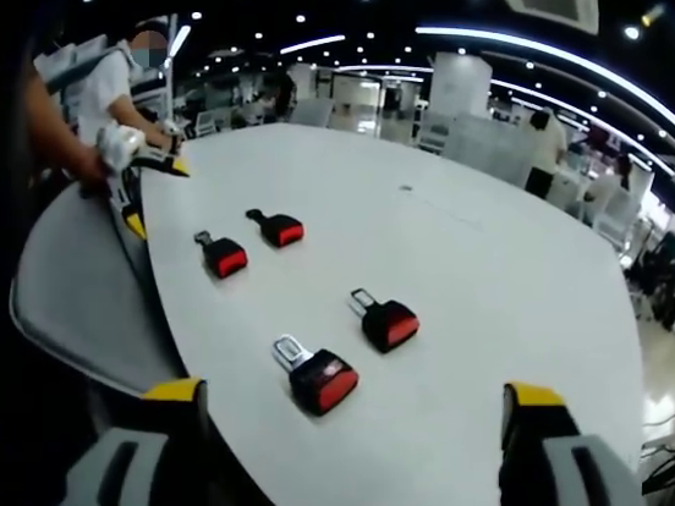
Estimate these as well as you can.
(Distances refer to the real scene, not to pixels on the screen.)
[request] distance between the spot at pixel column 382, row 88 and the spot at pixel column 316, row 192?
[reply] Straight line: 626.9 cm.
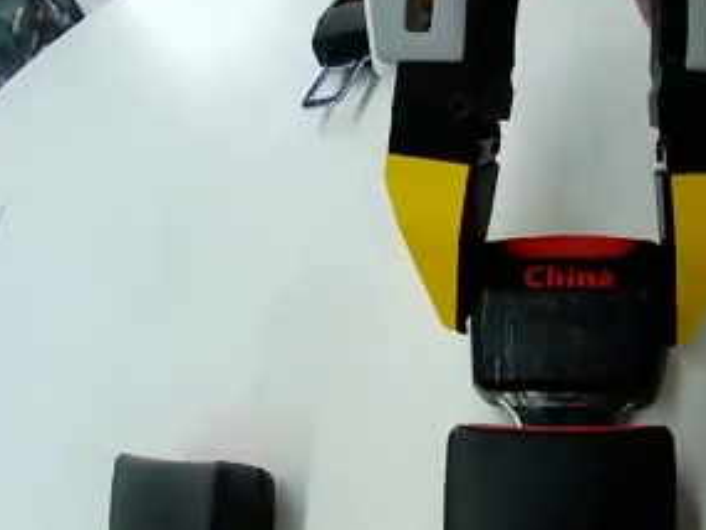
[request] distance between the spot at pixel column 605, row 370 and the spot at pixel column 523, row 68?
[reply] Straight line: 15.0 cm.
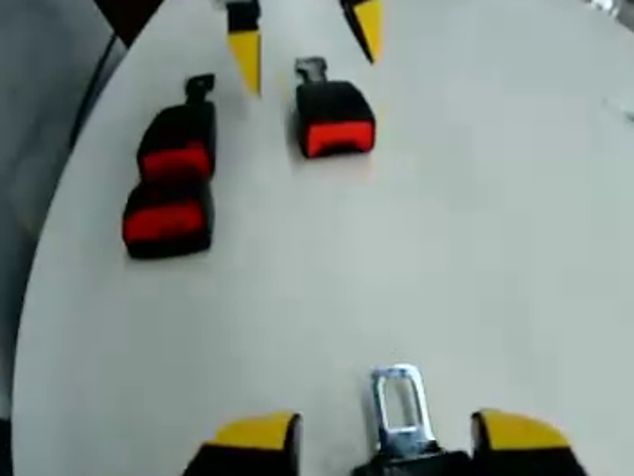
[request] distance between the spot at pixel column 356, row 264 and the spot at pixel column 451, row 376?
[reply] Straight line: 7.8 cm.
